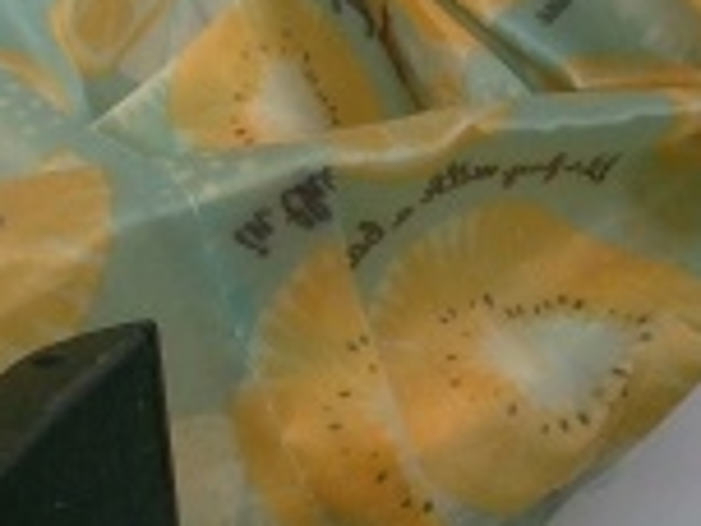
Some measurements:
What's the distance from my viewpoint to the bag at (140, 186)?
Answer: I'd estimate 10.6 cm.
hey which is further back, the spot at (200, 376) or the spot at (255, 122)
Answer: Farther: the spot at (255, 122)
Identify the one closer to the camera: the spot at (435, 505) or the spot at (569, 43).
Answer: It looks like the spot at (435, 505) is nearer.
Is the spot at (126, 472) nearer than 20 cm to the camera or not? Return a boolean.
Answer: True
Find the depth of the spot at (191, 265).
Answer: Around 10.7 cm.
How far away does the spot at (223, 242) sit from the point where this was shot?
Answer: 10.7 cm or so.
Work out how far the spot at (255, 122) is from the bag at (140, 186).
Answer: Around 9.0 cm, point to point.
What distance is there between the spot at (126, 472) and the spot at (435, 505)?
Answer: Best guess: 4.5 cm.
